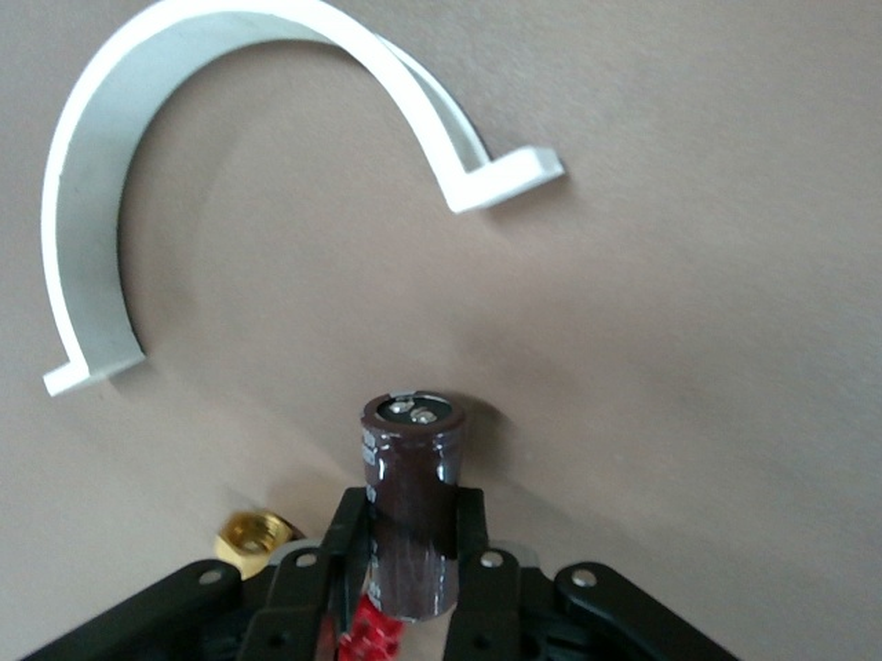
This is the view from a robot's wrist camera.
Operator: Suppose the white curved clamp is moved to where the brass nut seen at x=254, y=539 now sits. Which way does it go in the image, right or left? Answer in JSON.
Robot: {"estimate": "right"}
Operator: To make the brass nut seen at x=254, y=539 bump the dark brown capacitor by a sideways shove, should the shove go leftward or rightward, as the camera sees it? Answer in JSON.
Robot: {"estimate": "rightward"}
Operator: Going from the top of the image toward the bottom, which do you get to later: the white curved clamp or the dark brown capacitor? Answer in JSON.
Robot: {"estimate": "the dark brown capacitor"}
Operator: If the aim is to nudge the white curved clamp so it ends up further from the dark brown capacitor, should the gripper contact the white curved clamp on its left or right side from the camera's perspective? Answer in JSON.
Robot: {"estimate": "right"}
